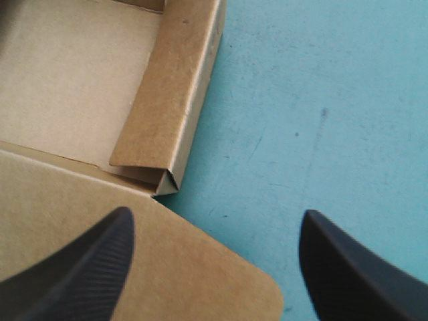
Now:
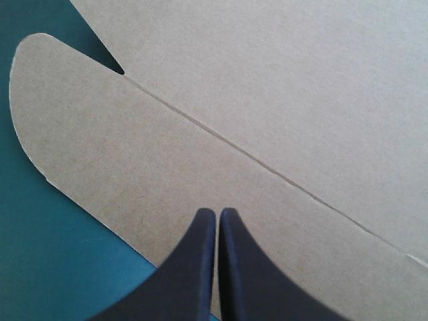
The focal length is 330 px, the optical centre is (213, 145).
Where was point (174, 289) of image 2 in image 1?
on the gripper
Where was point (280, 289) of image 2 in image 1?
on the gripper
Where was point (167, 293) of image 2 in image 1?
on the gripper
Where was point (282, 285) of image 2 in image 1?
on the gripper
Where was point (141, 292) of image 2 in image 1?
on the gripper
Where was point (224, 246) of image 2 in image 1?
on the gripper
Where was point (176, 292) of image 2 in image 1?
on the gripper
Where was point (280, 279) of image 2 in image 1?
on the gripper
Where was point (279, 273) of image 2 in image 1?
on the gripper
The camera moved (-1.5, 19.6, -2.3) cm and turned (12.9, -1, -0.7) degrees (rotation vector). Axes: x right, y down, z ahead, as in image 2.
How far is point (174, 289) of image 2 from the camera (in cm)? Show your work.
Match in image 1: it moves with the camera, so can't triangulate
Depth ≈ 7.0 cm
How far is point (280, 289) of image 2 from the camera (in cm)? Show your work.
Match in image 1: it moves with the camera, so can't triangulate
Depth ≈ 7.1 cm
